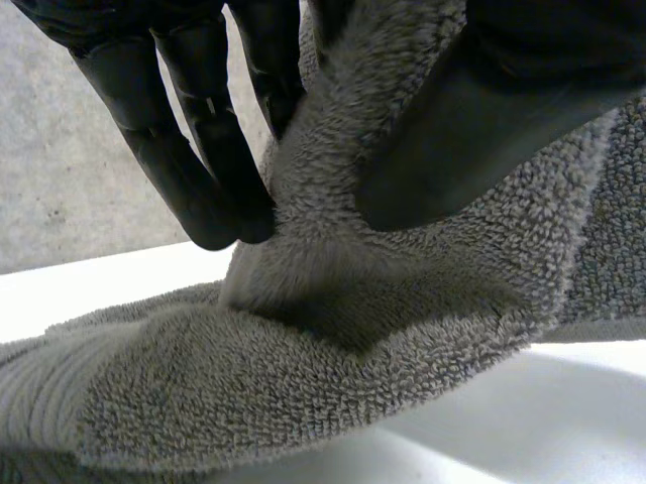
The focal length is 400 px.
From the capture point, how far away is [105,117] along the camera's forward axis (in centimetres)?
61.9

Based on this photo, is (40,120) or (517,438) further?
(40,120)

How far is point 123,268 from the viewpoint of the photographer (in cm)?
55.7

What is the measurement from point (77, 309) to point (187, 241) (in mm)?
370

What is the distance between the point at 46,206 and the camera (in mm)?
572

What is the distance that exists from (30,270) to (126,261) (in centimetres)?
12.3

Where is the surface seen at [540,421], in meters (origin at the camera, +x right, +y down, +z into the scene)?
(0.138, 0.112, 0.250)

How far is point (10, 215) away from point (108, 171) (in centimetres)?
14.7

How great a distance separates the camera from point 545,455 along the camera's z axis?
0.729 feet

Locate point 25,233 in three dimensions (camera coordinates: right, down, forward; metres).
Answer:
(-0.422, -0.017, 0.556)

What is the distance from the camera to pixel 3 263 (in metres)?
0.54

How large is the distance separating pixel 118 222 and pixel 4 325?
1.047 feet

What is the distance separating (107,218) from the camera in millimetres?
640

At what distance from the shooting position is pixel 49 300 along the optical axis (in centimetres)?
42.3

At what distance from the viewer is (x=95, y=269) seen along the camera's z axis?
1.822ft

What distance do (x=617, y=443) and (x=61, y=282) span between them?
1.880 feet

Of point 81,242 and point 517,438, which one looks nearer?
point 517,438

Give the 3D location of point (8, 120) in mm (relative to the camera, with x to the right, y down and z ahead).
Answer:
(-423, -168, 527)

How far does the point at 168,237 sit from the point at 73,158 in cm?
19.9

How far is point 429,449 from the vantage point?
0.22m

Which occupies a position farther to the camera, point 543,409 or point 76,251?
point 76,251
